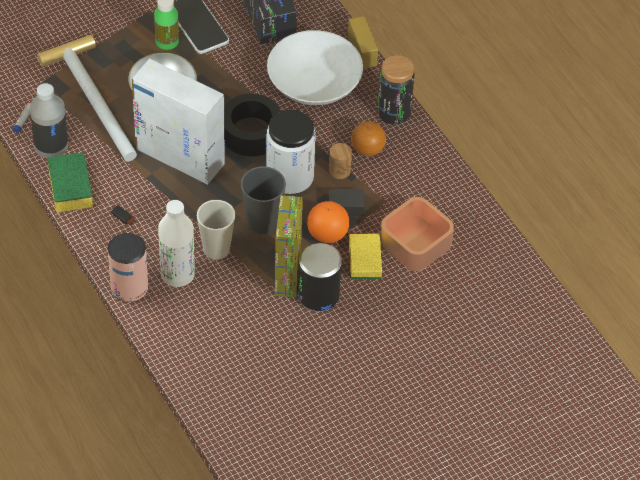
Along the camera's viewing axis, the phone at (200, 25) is 4.3 metres out.
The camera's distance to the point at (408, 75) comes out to 4.1 metres.
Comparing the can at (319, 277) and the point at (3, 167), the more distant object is the point at (3, 167).
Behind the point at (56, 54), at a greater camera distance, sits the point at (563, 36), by 1.1 metres.
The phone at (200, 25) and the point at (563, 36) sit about 1.3 metres from each other.
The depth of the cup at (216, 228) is 4.0 metres.
